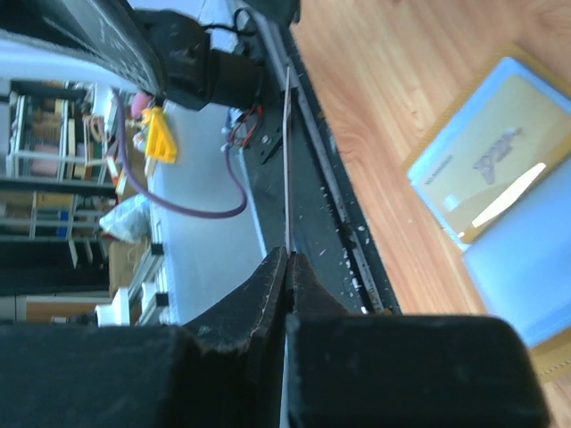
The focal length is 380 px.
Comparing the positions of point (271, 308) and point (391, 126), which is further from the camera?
point (391, 126)

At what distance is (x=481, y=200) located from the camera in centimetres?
21.3

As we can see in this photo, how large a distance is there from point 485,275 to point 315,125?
23.4 cm

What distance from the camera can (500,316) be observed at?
0.619 feet

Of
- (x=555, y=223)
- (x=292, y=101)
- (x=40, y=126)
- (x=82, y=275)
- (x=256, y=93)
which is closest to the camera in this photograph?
(x=555, y=223)

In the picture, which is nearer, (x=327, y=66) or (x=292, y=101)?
(x=327, y=66)

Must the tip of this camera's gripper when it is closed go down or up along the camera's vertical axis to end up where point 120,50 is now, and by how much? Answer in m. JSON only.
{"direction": "up", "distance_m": 0.062}

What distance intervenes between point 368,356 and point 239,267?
0.477 metres

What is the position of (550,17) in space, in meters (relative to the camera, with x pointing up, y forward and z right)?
(0.106, 0.196, 0.142)

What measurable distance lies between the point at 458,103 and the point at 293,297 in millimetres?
200

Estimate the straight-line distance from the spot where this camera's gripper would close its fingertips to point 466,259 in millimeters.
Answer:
125

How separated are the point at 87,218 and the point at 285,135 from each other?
5.368 m

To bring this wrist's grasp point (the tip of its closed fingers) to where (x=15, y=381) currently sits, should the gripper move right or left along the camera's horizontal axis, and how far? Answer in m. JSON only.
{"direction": "left", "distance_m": 0.024}

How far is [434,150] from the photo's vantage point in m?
0.242

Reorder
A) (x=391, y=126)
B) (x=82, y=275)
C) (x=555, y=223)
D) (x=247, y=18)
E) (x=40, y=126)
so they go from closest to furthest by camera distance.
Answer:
(x=555, y=223) → (x=391, y=126) → (x=247, y=18) → (x=40, y=126) → (x=82, y=275)

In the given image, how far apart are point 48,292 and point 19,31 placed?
482.6 cm

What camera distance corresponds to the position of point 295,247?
392 mm

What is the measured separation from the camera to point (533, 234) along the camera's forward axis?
7.23 inches

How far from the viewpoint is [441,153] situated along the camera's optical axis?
0.779 ft

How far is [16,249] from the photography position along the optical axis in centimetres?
467.9

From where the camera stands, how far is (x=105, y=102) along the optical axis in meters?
1.311

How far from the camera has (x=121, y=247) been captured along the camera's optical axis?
3838mm

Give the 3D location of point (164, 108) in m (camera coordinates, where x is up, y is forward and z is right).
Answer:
(0.237, 0.868, -0.269)

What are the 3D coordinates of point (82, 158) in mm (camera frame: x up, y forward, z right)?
(593, 4152, -2150)

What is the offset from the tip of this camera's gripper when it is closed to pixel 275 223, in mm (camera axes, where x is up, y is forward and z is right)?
(7, 274, -12)

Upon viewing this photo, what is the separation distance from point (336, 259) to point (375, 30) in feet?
0.644
